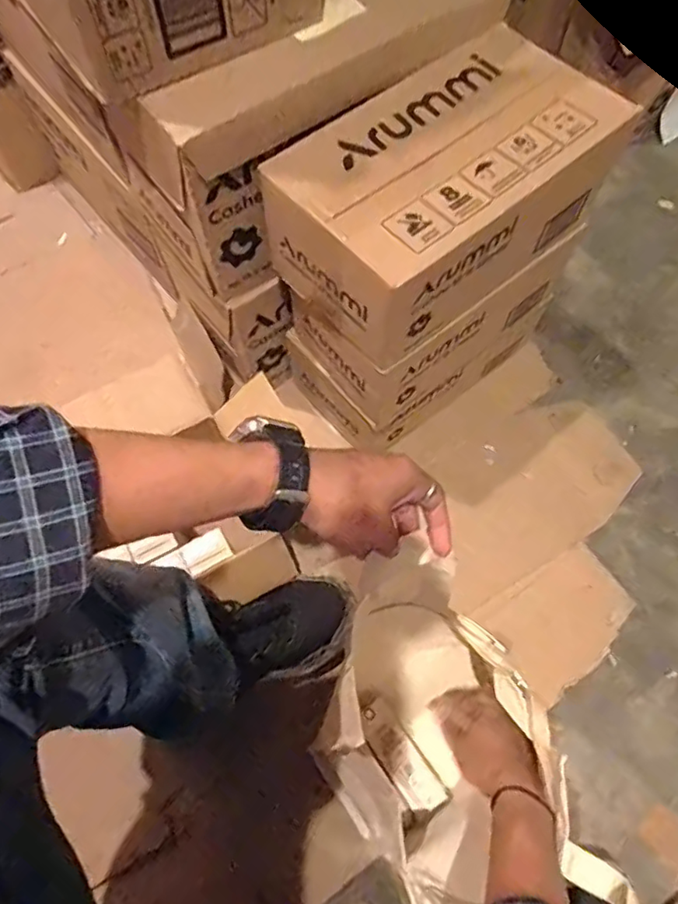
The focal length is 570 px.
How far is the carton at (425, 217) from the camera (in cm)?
54.7
